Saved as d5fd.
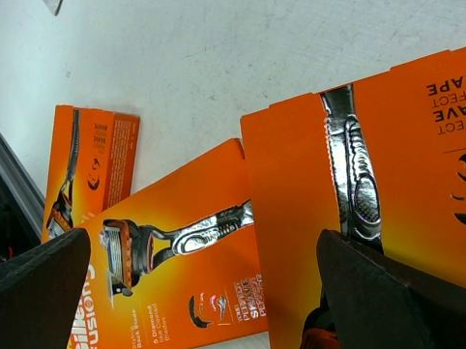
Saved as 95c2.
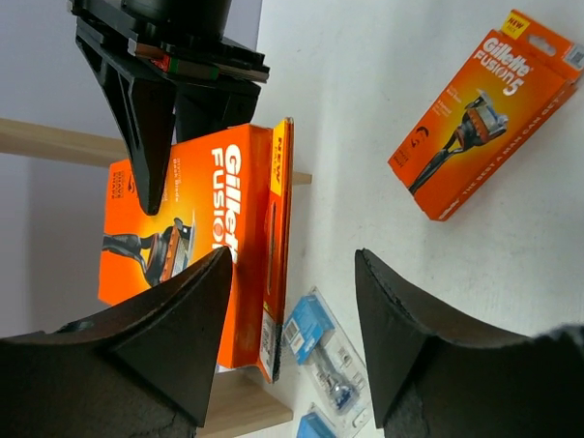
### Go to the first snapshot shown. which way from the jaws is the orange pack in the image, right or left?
right

